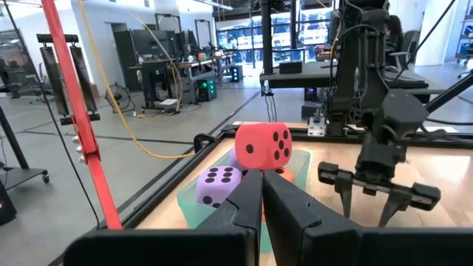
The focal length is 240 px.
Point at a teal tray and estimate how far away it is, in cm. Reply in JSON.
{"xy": [196, 211], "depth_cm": 39.3}
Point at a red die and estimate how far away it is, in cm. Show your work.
Position in the image: (263, 140)
Edge pixels: (235, 148), (291, 144)
Size in the image = sqrt((291 - 235)**2 + (148 - 144)**2) = 56 px
Real size ~ 10.2 cm
Distance from the camera = focal length * real size / size in the image = 240 * 10.2 / 56 = 43.7 cm
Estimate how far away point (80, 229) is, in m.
1.640
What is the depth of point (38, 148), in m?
3.140
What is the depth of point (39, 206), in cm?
193.5
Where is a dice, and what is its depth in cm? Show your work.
Position in the image: (219, 180)
Edge pixels: (199, 202), (230, 166)
Size in the image = sqrt((230 - 199)**2 + (202 - 166)**2) = 48 px
Real size ~ 8.6 cm
Distance from the camera = focal length * real size / size in the image = 240 * 8.6 / 48 = 43.0 cm
